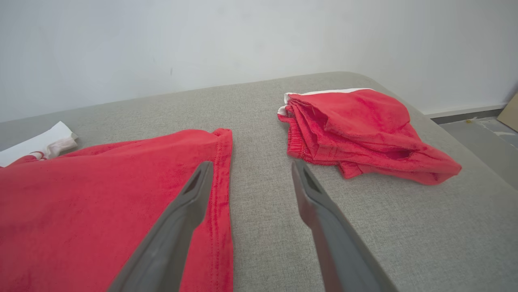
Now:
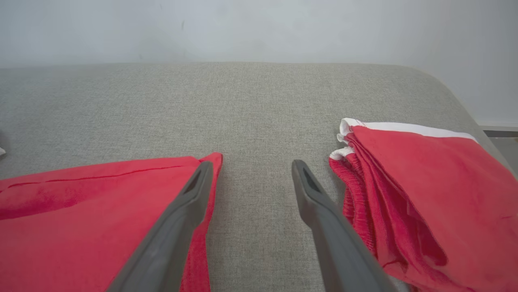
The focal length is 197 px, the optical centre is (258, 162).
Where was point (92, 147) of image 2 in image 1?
[113, 140]
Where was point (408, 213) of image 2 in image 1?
[318, 114]
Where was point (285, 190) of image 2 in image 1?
[253, 139]
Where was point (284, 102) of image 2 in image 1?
[248, 98]
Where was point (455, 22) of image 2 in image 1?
[369, 37]
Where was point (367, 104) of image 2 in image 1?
[307, 91]
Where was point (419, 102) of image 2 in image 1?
[345, 86]
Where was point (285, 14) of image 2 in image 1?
[245, 53]
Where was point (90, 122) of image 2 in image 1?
[109, 128]
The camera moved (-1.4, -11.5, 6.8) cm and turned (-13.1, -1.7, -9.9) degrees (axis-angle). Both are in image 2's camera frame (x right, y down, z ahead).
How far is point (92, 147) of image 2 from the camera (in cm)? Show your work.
Same point in image 1: (113, 140)
Lens distortion: small
With the camera's turn undone = (113, 140) rotated by (13.1, 1.7, 9.9) degrees = (122, 68)
Parallax in y = 68 - 147 = -79 px
Pixels from centre = 68 - 162 = -94 px
Depth = (focal length * move down - pixels from centre * move ahead) / parallax = (197 * (-11.5) - (-94) * 6.8) / (-79) = (-2265.5 - (-639.2)) / (-79) = -1626.3 / (-79) = 20.6 cm
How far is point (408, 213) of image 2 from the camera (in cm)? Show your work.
Same point in image 1: (318, 114)
Lens distortion: small
With the camera's turn undone = (318, 114) rotated by (13.1, 1.7, 9.9) degrees = (342, 75)
Parallax in y = 75 - 213 = -138 px
Pixels from centre = 75 - 162 = -87 px
Depth = (focal length * move down - pixels from centre * move ahead) / parallax = (197 * (-11.5) - (-87) * 6.8) / (-138) = (-2265.5 - (-591.6)) / (-138) = -1673.9 / (-138) = 12.1 cm
